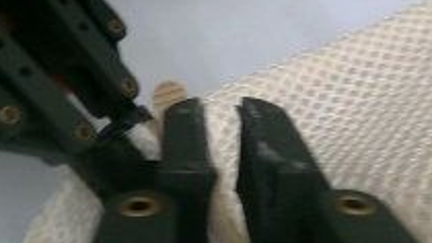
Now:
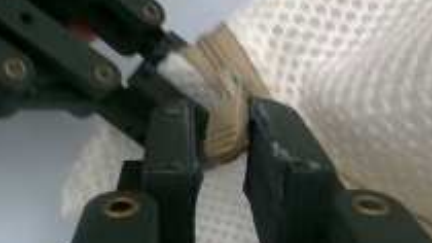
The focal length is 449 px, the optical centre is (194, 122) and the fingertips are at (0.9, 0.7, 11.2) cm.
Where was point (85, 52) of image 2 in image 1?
[70, 113]
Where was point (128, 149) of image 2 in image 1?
[90, 204]
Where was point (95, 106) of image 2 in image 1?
[68, 157]
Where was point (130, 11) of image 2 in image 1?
[110, 81]
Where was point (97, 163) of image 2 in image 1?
[60, 217]
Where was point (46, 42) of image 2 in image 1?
[39, 96]
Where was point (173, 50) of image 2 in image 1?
[141, 122]
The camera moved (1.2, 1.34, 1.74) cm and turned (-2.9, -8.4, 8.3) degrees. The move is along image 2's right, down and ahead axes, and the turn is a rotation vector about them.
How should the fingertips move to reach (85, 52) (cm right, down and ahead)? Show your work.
In image 1: (70, 113)
Lens distortion: small
With the camera's turn undone = (70, 113) rotated by (2.9, 8.4, -8.3) degrees = (137, 104)
Disparity in x = 137 - 85 = 52 px
Pixels from centre = 137 - 194 = -57 px
Depth = (focal length * move right - pixels from centre * move ahead) / disparity = (449 * 1.2 - (-57) * 1.74) / 52 = (538.8 - (-99.18)) / 52 = 637.98 / 52 = 12.3 cm
Right of the camera = (x - centre x) * depth / focal length = (85 - 194) * 12.3 / 449 = -3.0 cm
Down from the camera = (y - centre y) * depth / focal length = (52 - 122) * 12.3 / 449 = -1.9 cm
Offset = (right, down, depth) - fingertips = (-3.0, -1.9, 12.3) - (0.9, 0.7, 11.2) = (-3.9, -2.6, 1.1) cm
Between the fingers? no
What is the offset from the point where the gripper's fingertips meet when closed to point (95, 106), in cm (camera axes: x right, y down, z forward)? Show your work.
In image 1: (68, 157)
Lens distortion: small
With the camera's turn undone = (68, 157) rotated by (2.9, 8.4, -8.3) degrees = (141, 146)
Disparity in x = 141 - 95 = 46 px
Pixels from centre = 141 - 194 = -53 px
Depth = (focal length * move right - pixels from centre * move ahead) / disparity = (449 * 1.2 - (-53) * 1.74) / 46 = (538.8 - (-92.22)) / 46 = 631.02 / 46 = 13.7 cm
Right of the camera = (x - centre x) * depth / focal length = (95 - 194) * 13.7 / 449 = -3.0 cm
Down from the camera = (y - centre y) * depth / focal length = (106 - 122) * 13.7 / 449 = -0.5 cm
Offset = (right, down, depth) - fingertips = (-3.0, -0.5, 13.7) - (0.9, 0.7, 11.2) = (-3.9, -1.2, 2.5) cm
Between the fingers? no
